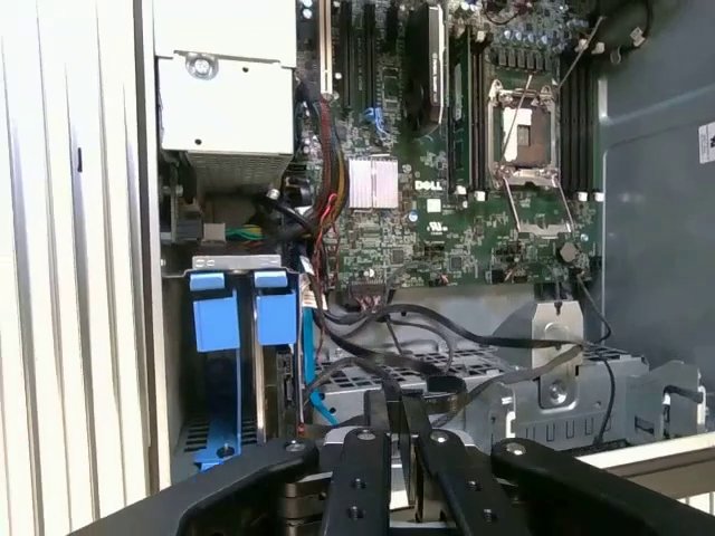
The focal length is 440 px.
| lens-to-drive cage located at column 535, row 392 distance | 34.6 cm |
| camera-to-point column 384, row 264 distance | 39.0 cm |
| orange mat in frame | no |
